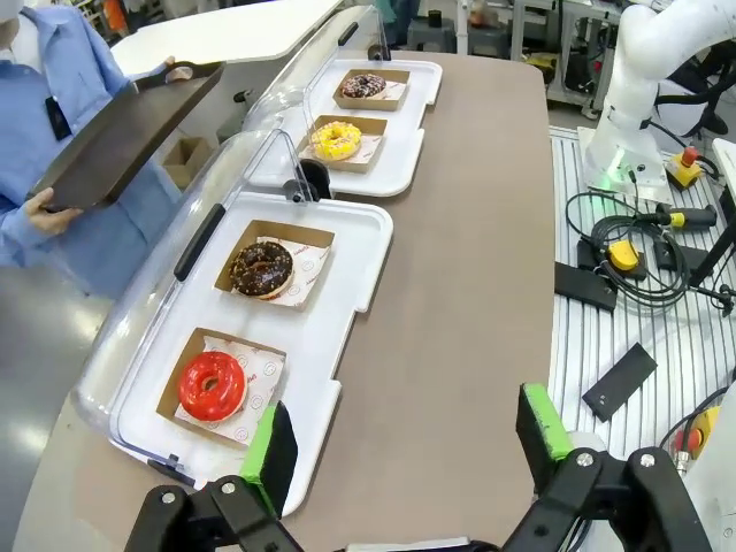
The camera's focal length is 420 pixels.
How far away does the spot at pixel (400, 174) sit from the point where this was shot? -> 671mm
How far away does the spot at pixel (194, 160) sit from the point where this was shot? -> 2038mm
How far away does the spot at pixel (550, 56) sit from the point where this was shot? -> 2247mm
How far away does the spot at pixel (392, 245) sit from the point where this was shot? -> 610mm
